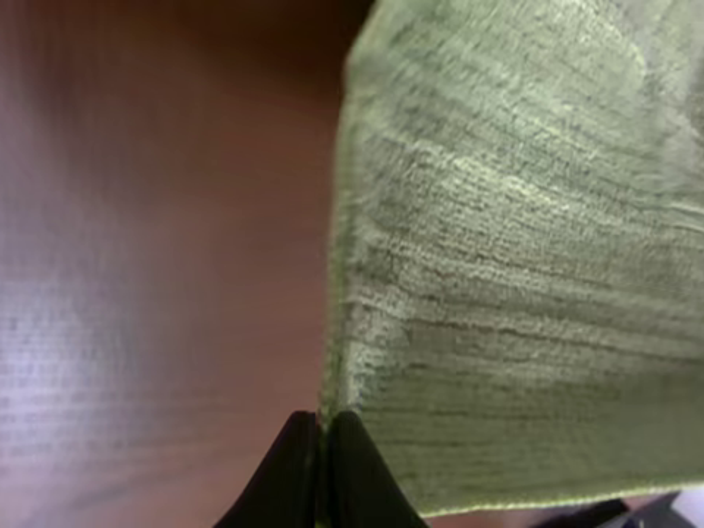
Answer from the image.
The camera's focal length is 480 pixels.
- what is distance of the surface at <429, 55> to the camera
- 160mm.
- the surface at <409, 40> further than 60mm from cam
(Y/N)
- Y.
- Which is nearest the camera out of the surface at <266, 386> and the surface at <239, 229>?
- The surface at <239, 229>.
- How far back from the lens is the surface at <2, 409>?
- 142mm.
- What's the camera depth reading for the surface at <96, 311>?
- 144mm.
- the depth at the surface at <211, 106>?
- 134mm.
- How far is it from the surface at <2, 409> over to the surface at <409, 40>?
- 176mm.
